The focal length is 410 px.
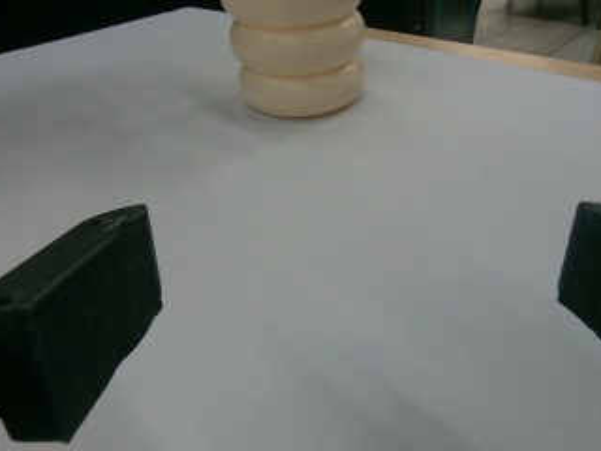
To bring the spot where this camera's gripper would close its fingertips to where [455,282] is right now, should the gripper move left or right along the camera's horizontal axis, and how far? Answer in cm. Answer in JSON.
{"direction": "right", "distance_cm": 5.1}

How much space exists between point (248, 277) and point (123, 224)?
0.115 metres

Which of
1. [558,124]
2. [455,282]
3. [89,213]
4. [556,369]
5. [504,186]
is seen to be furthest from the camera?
[558,124]

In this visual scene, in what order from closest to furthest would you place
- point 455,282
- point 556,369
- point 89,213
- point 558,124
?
point 556,369
point 455,282
point 89,213
point 558,124

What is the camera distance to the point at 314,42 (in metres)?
0.277

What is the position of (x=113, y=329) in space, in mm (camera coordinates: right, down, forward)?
(-34, 19, 77)

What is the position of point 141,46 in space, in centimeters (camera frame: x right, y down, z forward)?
(-19.5, -22.1, 51.6)

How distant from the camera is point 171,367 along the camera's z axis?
0.529 ft

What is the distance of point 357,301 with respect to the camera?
174 millimetres

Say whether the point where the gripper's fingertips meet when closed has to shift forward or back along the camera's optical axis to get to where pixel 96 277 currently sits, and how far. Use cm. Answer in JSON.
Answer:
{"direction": "back", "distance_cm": 3.8}

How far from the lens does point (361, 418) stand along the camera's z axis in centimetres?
13.6

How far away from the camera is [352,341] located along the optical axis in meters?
0.160

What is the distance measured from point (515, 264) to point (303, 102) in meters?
0.189

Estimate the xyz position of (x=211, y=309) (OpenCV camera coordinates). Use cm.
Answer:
(-3.9, 3.7, 18.1)

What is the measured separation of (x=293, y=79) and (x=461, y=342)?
21.8 centimetres

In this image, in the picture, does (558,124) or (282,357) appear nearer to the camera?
(282,357)

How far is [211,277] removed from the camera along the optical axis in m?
0.196

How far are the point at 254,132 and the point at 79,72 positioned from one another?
26.8 centimetres

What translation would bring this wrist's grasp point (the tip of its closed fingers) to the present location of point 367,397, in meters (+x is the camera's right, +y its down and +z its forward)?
(0.006, 0.054, 0.030)

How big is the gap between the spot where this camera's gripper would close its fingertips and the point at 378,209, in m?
0.113

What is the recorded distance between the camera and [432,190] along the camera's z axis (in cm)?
22.9

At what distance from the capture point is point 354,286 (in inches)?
7.14

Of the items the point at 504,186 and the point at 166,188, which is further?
the point at 166,188

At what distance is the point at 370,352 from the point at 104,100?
0.348 metres

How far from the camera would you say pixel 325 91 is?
300 mm

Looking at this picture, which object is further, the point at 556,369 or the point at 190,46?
the point at 190,46

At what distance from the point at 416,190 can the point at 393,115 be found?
0.325ft
